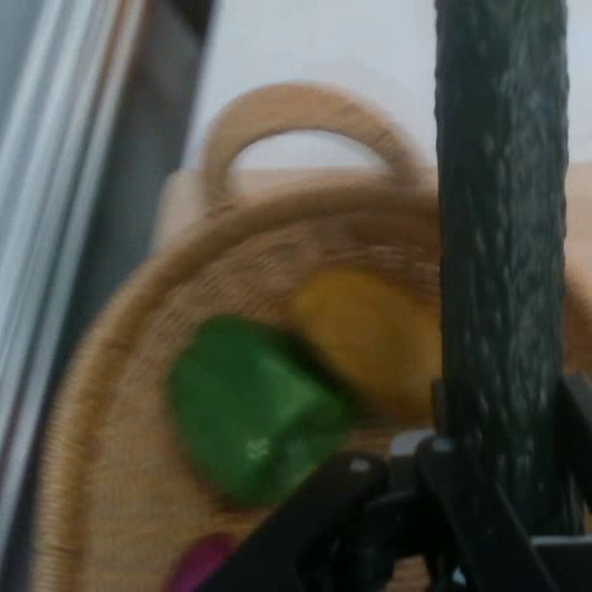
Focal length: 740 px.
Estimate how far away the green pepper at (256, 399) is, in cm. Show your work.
True size ≈ 7.4 cm
Edges: (193, 459), (303, 356)
Size in the image = √((303 − 193)² + (459 − 356)²) = 151 px
Distance = focal length × true size ÷ size in the image = 740 × 7.4 ÷ 151 = 36.3 cm
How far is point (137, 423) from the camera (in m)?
0.39
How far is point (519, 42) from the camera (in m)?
0.16
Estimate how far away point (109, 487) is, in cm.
38.1
